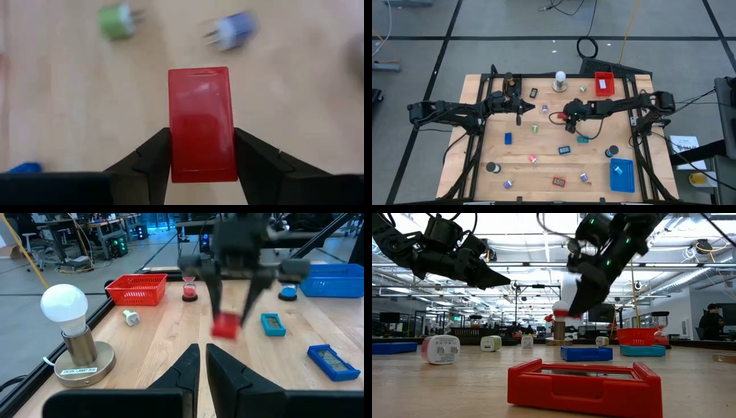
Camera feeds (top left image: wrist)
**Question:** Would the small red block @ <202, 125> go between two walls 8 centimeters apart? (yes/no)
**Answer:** Yes.

